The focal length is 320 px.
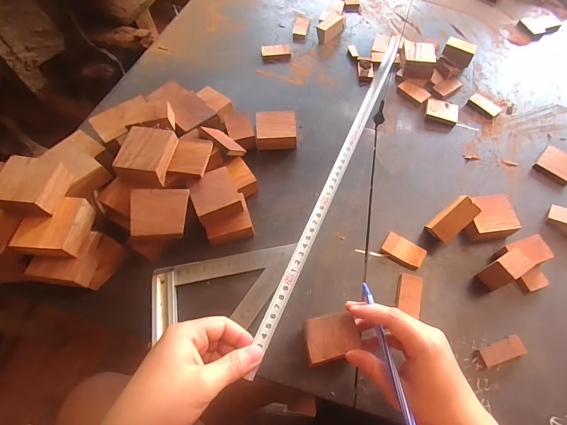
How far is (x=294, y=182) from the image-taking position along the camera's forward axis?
0.488 meters

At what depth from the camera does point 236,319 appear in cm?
39.1

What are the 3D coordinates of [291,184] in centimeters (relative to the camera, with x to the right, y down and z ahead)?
(1.4, -4.3, 48.6)

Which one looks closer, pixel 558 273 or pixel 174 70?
pixel 558 273

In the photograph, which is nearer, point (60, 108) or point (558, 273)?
point (558, 273)

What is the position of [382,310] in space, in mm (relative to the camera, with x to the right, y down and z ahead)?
(95, 94, 300)

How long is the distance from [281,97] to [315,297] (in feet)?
1.176

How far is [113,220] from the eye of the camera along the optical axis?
44.2 centimetres

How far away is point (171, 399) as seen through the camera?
0.250 meters

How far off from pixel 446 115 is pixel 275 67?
0.322 meters

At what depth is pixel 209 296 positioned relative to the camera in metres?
0.413

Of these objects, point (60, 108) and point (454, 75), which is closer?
point (454, 75)

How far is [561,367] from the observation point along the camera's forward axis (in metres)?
0.347

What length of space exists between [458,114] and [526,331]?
0.360 m

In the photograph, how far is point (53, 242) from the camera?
365 millimetres

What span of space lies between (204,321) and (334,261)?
18.8cm

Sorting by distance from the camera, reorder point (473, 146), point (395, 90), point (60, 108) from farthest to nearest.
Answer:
point (60, 108) > point (395, 90) > point (473, 146)

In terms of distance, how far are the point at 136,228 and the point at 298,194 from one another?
0.696 ft

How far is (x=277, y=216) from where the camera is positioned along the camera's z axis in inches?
18.23

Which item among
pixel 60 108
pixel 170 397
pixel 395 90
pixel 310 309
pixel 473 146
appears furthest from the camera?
pixel 60 108

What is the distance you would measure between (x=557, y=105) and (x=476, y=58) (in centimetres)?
17.6

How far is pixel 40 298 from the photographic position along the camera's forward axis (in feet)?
4.058

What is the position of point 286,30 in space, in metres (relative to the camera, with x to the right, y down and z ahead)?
(0.010, -0.374, 0.666)
